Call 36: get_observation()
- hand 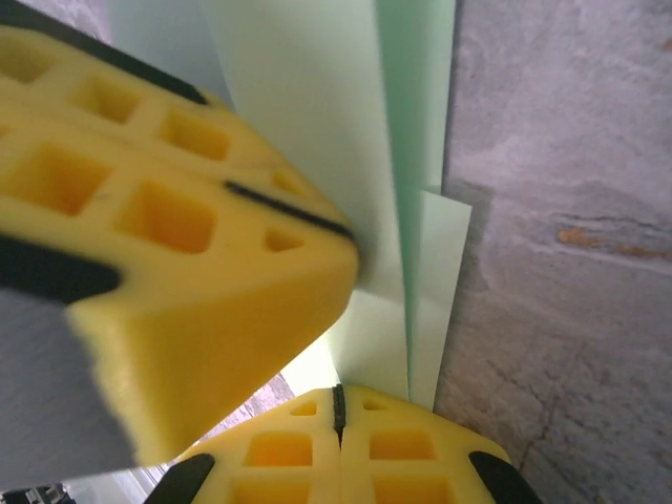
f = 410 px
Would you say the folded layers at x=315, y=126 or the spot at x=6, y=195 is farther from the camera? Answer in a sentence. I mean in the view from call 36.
Of the folded layers at x=315, y=126 and the spot at x=6, y=195, the camera is farther from the folded layers at x=315, y=126.

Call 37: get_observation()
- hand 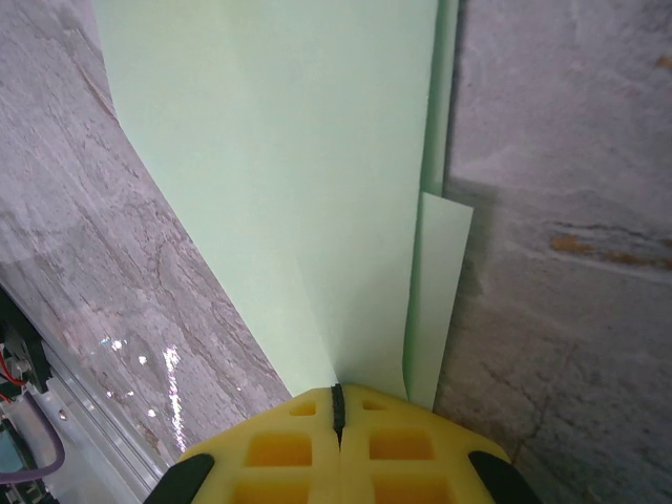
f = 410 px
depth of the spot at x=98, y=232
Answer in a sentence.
From where the picture was taken, the spot at x=98, y=232 is about 0.156 m away.

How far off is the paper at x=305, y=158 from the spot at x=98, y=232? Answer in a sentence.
The paper at x=305, y=158 lies at a distance from the spot at x=98, y=232 of about 0.119 m.

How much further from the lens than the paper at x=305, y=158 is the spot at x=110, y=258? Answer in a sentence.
The camera's distance to the spot at x=110, y=258 is greater than its distance to the paper at x=305, y=158 by 0.082 m.

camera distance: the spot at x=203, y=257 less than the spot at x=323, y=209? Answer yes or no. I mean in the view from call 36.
yes

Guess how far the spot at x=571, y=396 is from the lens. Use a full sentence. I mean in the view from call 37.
The distance from the camera to the spot at x=571, y=396 comes out to 0.060 m.

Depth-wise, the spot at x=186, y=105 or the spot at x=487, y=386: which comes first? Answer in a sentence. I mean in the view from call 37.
From the camera's viewpoint, the closer of the spot at x=186, y=105 and the spot at x=487, y=386 is the spot at x=487, y=386.

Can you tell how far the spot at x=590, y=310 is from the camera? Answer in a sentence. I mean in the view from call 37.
The distance from the camera to the spot at x=590, y=310 is 0.055 m.

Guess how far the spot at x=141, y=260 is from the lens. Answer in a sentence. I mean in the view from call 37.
Relative to the camera, the spot at x=141, y=260 sits at a depth of 0.140 m.

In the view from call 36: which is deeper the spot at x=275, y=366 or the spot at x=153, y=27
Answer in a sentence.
Between the spot at x=275, y=366 and the spot at x=153, y=27, the object deeper in the scene is the spot at x=153, y=27.

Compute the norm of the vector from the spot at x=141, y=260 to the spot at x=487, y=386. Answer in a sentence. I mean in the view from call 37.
The spot at x=141, y=260 and the spot at x=487, y=386 are 0.119 m apart.

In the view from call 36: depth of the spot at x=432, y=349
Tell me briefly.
The spot at x=432, y=349 sits 0.073 m from the camera.

